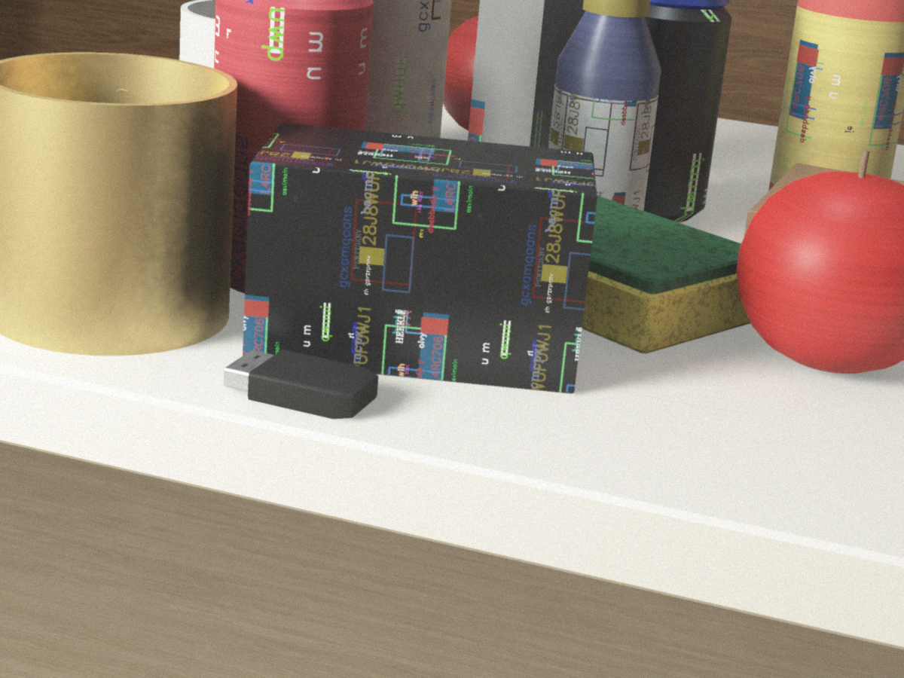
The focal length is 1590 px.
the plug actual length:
52 mm
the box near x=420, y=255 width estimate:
120 mm
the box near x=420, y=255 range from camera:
556 mm
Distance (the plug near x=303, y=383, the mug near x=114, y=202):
93 mm
